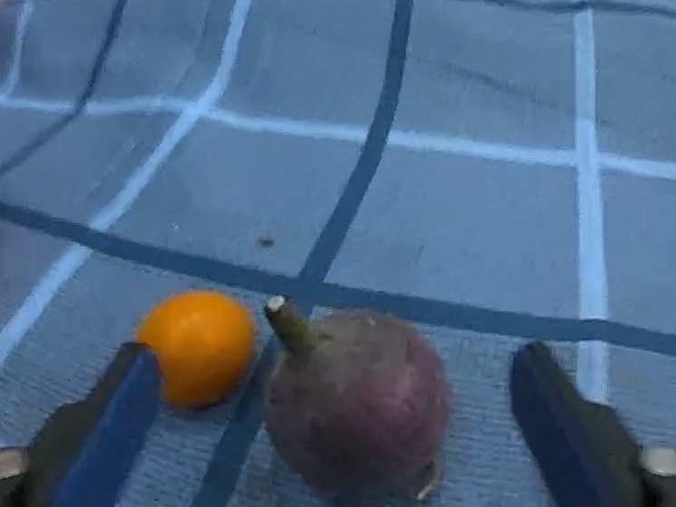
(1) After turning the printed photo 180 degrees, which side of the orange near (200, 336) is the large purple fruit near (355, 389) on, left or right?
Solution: left
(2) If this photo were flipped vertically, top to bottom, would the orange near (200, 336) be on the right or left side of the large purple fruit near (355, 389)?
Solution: left
